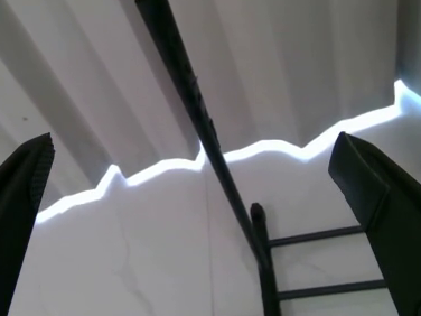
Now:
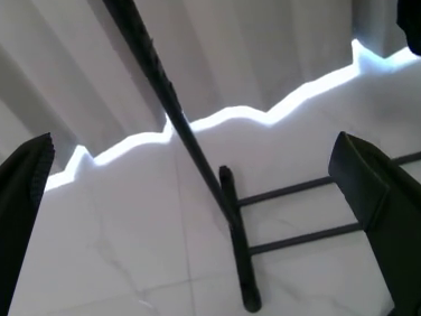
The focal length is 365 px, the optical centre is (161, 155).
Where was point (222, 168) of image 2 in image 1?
[254, 205]
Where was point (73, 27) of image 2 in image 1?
[116, 54]
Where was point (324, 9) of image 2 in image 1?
[370, 50]
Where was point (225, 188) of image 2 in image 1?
[257, 227]
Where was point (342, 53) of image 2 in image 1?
[383, 92]
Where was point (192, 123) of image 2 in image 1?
[225, 153]
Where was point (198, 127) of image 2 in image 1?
[232, 158]
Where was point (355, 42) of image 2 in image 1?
[398, 82]
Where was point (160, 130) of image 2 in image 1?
[193, 158]
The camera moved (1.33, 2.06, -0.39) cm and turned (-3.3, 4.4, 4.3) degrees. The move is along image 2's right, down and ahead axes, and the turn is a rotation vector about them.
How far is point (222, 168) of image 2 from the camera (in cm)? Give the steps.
In image 1: (254, 205)
Lens distortion: small
Corrected for the turn = (254, 205) rotated by (3.3, -4.4, -4.3) degrees = (227, 177)
Shift in y = 177 - 168 = 9 px, too small to triangulate
Depth by eye ≈ 102.5 cm
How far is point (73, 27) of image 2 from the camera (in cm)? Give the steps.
In image 1: (116, 54)
Lens distortion: small
Corrected for the turn = (116, 54) rotated by (3.3, -4.4, -4.3) degrees = (78, 34)
Shift in y = 34 - 27 = 7 px, too small to triangulate
Depth by eye ≈ 90.0 cm
